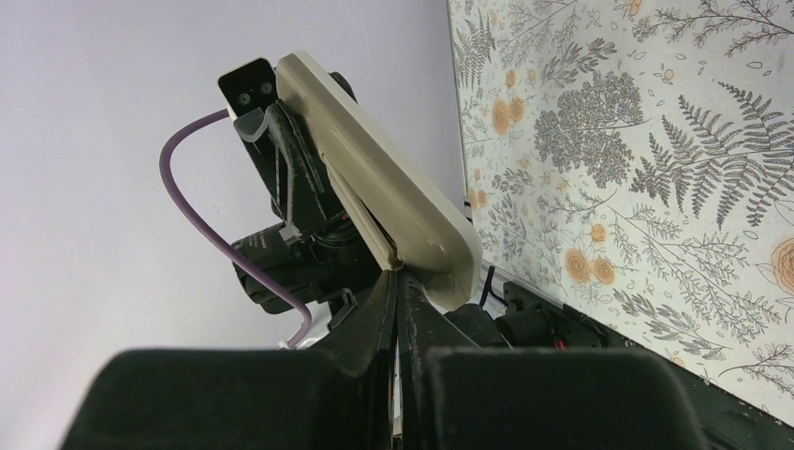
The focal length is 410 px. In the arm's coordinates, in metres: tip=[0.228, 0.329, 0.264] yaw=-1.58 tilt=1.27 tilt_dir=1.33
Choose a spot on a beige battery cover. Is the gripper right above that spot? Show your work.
Beige battery cover: at (428, 243)
Going straight down, the gripper lands: right of the image
Offset right in the image: about 0.008 m (as if seen from straight overhead; perspective puts the point's pixel left of the landing spot)
Offset up in the image: about 0.021 m
Image right, in the arm's axes = (cos(yaw), sin(yaw)) = (cos(-1.58), sin(-1.58)) = (-0.009, -1.000)
Image up, in the arm's axes = (-sin(yaw), cos(yaw)) = (1.000, -0.009)
Move = offset right * image right + offset up * image up = 0.008 * (-0.009, -1.000) + 0.021 * (1.000, -0.009) = (0.021, -0.008) m
Target = tip + move = (0.228, 0.329) + (0.021, -0.008) = (0.249, 0.321) m
Distance to move = sqrt(0.021^2 + (-0.008)^2) = 0.022 m
Lined up (within 0.02 m)? 0.022 >= 0.02, so no
